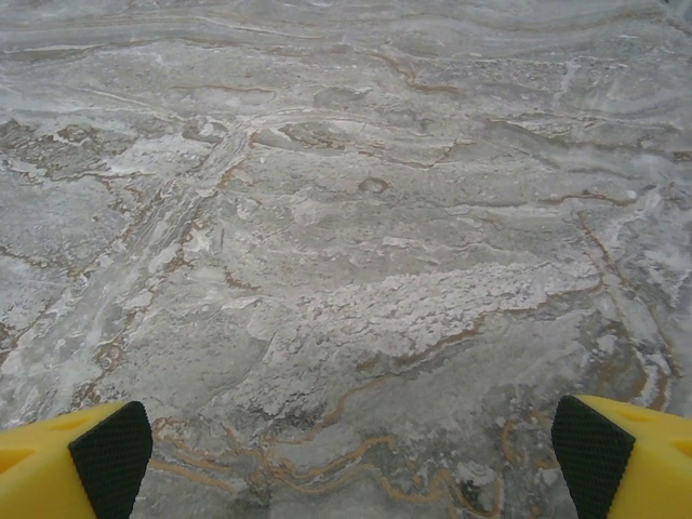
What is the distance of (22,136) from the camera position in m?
0.242

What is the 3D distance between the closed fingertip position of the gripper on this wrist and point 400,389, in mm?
61

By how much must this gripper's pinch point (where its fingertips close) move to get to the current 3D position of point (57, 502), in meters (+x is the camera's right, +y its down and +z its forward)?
(-0.047, 0.003, -0.027)

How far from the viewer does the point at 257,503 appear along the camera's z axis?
131 mm

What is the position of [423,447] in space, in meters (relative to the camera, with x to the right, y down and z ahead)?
(0.025, 0.062, 0.139)

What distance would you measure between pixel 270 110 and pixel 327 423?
0.598 ft

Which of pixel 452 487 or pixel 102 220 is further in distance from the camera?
pixel 102 220

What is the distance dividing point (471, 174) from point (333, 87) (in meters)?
0.107

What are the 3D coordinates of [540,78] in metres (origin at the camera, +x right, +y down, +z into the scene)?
(0.120, -0.113, 0.261)

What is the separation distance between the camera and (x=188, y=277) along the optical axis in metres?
0.182

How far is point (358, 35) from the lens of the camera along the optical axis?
298 millimetres

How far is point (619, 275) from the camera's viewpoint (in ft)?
0.577

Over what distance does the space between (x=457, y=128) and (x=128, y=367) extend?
19.9 centimetres

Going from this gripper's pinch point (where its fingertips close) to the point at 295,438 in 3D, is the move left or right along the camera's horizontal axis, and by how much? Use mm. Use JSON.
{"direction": "left", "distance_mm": 19}

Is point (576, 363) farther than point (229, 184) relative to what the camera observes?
No

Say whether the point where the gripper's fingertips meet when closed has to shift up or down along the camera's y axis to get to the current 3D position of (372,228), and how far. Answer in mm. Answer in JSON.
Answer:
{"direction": "up", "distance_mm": 50}

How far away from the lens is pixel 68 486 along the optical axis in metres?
0.069

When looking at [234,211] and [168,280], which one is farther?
[234,211]

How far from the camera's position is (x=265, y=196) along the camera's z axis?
8.20 inches

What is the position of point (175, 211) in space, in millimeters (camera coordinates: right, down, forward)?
(-83, -24, 204)

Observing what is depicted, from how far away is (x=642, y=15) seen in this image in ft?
0.994

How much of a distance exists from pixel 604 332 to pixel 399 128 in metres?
0.145

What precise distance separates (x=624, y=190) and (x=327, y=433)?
0.590 ft

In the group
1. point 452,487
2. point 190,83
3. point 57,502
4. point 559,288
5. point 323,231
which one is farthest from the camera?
point 190,83

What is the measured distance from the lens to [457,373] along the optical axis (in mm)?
154

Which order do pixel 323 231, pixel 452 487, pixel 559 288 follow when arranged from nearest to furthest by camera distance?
pixel 452 487
pixel 559 288
pixel 323 231

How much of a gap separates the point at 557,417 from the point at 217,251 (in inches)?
5.80
